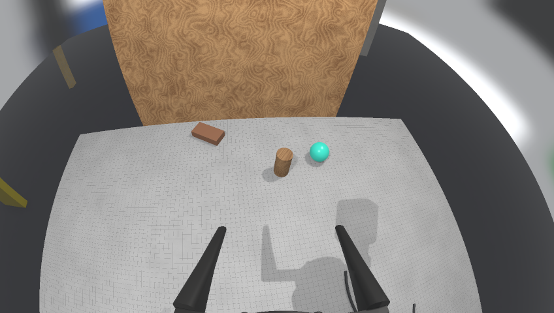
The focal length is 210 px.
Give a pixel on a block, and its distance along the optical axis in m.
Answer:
(208,134), 0.415 m

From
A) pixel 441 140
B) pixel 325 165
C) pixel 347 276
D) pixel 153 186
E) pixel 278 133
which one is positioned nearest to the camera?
pixel 347 276

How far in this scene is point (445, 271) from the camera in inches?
11.32

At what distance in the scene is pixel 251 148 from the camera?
42.6 cm

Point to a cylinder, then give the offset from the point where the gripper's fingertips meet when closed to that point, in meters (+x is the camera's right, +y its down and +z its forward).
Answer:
(283,162), offset (0.007, -0.053, 0.183)

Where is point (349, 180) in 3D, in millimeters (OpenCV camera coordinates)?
(147, 48, 404)

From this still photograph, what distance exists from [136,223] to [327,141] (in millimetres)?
423

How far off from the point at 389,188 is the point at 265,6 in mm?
642

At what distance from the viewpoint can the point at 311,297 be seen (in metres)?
0.265

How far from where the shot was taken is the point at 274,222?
336mm

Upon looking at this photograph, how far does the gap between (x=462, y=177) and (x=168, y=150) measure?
2013mm

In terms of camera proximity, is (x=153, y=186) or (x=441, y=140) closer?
(x=153, y=186)

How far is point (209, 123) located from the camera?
456 mm

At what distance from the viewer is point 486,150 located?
160.3 cm

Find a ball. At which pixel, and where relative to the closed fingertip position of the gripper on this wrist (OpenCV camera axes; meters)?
[319,152], offset (0.077, -0.070, 0.224)

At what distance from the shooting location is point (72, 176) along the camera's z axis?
0.320 meters

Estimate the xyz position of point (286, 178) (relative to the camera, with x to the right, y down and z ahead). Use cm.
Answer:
(1.8, 4.2, 39.1)

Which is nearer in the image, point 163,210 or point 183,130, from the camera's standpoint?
point 163,210

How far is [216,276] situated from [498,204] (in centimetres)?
236.9

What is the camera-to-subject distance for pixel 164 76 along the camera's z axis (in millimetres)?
693
